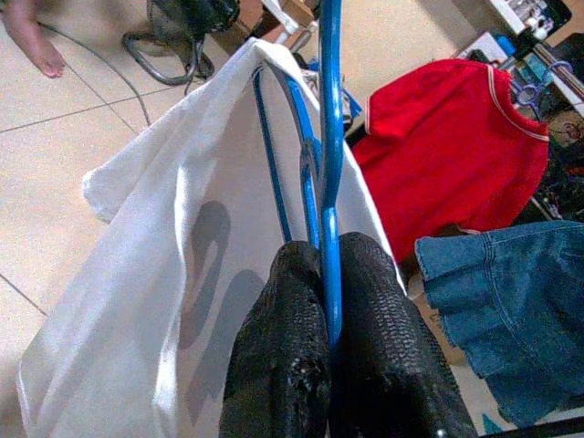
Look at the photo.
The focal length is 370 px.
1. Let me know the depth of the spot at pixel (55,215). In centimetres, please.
81.7 cm
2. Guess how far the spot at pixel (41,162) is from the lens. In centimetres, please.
86.3 cm
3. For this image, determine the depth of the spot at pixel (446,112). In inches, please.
32.0 in
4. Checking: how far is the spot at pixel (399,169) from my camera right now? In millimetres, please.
887 mm
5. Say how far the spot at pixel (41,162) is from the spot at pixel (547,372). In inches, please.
45.6 in
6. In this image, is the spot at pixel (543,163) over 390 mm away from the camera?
yes
